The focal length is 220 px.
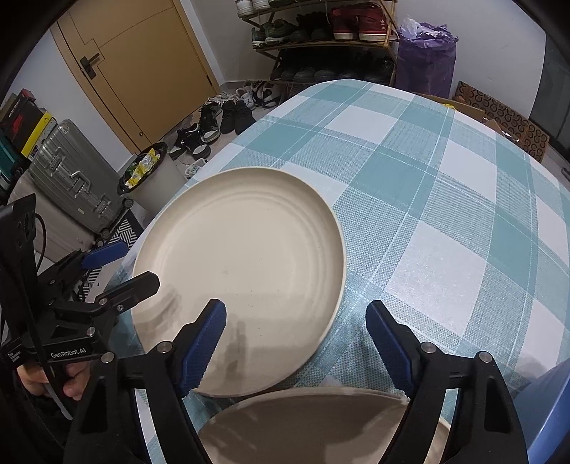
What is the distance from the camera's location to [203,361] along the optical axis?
0.260ft

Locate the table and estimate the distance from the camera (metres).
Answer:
(445, 196), 0.172 metres

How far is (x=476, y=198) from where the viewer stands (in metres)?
0.164

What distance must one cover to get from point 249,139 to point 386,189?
192mm

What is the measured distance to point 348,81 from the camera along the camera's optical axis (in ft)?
1.027

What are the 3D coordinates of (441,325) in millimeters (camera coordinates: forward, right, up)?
(127, 108, -57)

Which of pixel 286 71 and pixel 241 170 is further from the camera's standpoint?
pixel 286 71

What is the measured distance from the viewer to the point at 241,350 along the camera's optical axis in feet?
0.477

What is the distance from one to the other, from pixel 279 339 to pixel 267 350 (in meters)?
0.012

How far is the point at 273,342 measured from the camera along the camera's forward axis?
14.3cm

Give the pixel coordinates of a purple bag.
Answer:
[426, 54]

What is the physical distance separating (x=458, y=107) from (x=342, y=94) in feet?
1.800

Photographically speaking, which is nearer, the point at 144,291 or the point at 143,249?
the point at 144,291

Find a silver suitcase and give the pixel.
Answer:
(71,178)

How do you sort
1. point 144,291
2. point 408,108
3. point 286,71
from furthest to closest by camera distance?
point 286,71 > point 408,108 > point 144,291

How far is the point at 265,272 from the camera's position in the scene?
0.170 metres

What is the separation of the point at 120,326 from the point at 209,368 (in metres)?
0.140

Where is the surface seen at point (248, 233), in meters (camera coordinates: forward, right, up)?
(0.188, -0.041, 0.012)

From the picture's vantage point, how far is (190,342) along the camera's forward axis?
7.4 cm

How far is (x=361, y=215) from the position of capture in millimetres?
182
